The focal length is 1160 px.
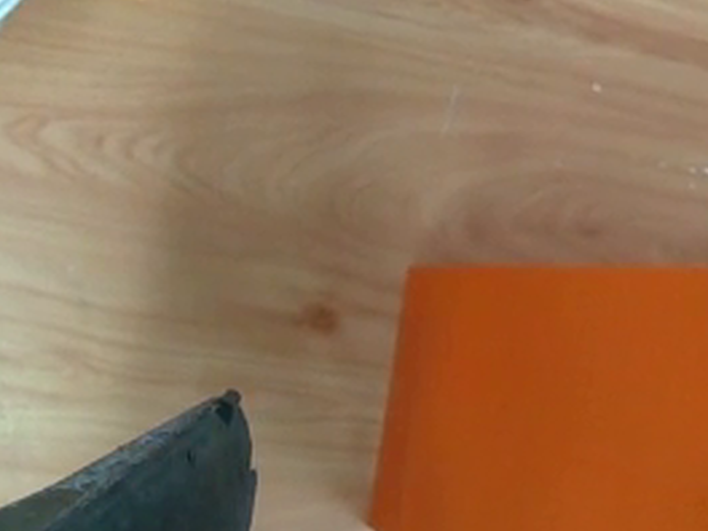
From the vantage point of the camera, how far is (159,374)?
0.472 metres

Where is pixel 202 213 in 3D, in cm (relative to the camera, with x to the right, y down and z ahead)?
(-5.6, -2.0, 47.6)

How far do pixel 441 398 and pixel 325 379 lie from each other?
84mm

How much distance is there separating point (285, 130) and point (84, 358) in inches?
4.60

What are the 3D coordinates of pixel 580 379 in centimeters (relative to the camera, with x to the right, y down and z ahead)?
(6.1, 3.0, 30.4)

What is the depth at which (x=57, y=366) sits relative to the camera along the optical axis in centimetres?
46.3

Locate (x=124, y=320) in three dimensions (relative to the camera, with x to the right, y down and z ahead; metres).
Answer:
(-0.084, 0.021, 0.468)

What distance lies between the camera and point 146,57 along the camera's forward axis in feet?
1.547

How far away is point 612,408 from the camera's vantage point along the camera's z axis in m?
0.284

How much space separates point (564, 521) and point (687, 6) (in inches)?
12.49

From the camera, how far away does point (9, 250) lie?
1.507ft

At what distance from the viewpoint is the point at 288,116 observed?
48.5cm

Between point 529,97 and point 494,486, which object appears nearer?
point 494,486

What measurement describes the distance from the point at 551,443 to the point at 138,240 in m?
0.213

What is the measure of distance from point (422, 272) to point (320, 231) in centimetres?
4.5

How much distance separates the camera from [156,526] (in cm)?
11.9

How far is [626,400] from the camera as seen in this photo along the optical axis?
0.280 m

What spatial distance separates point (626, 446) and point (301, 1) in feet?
0.900

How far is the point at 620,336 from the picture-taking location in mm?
290
